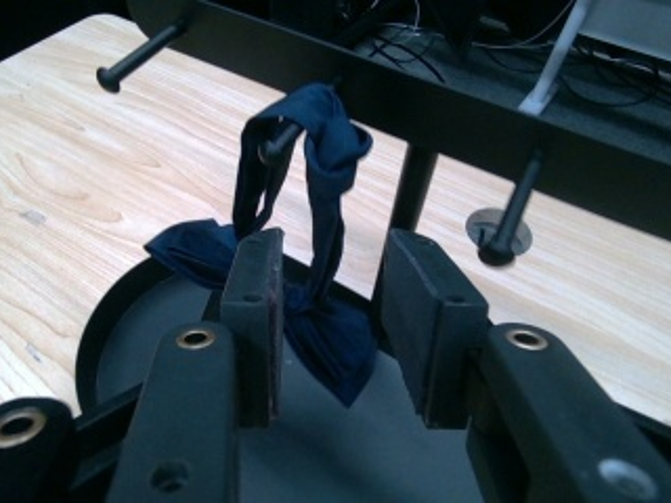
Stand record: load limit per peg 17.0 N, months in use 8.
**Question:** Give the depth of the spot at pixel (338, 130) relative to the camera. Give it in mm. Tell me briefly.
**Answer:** From the viewpoint of this photo, the spot at pixel (338, 130) is 125 millimetres away.

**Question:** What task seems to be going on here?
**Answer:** Hanging or removing a cloth item

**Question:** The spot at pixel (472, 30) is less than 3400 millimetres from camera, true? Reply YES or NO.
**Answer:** YES.

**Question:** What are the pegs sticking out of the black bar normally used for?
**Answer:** Hanging things up

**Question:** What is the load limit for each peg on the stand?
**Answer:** 17.0 N

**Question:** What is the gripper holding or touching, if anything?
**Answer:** The gripper's jaws are open and don't seem to be holding anything.

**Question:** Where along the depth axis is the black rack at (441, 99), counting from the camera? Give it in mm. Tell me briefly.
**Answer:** The depth of the black rack at (441, 99) is 138 millimetres.

